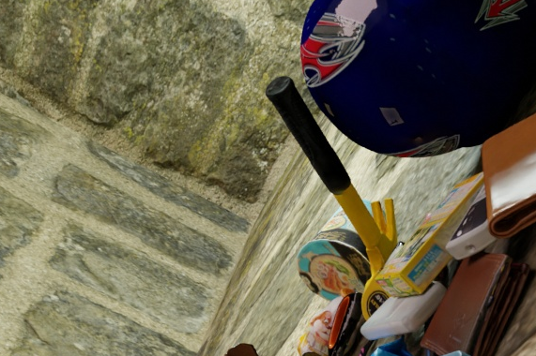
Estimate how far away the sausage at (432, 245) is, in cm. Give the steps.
Edge pixels: (427, 216), (427, 284)
Actual size across the view ~ 7.4 cm
Size in pixels = 284 - 216 = 68 px
Focal length ~ 860 px
Depth = focal length * actual size / size in pixels = 860 * 7.4 / 68 = 93.6 cm
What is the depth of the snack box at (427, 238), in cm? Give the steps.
Edge pixels: (482, 173), (384, 292)
Actual size across the view ~ 15.1 cm
Size in pixels = sqrt((482 - 384)**2 + (292 - 173)**2) = 154 px
Depth = focal length * actual size / size in pixels = 860 * 15.1 / 154 = 84.3 cm
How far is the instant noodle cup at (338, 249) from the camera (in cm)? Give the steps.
Edge pixels: (360, 237), (310, 290)
Actual size across the view ~ 9.9 cm
Size in pixels = sqrt((360 - 310)**2 + (290 - 237)**2) = 73 px
Depth = focal length * actual size / size in pixels = 860 * 9.9 / 73 = 116.6 cm
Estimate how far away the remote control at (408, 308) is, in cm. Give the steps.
Edge pixels: (360, 328), (442, 299)
Actual size across the view ~ 8.5 cm
Size in pixels = sqrt((442 - 360)**2 + (328 - 299)**2) = 87 px
Depth = focal length * actual size / size in pixels = 860 * 8.5 / 87 = 84.0 cm
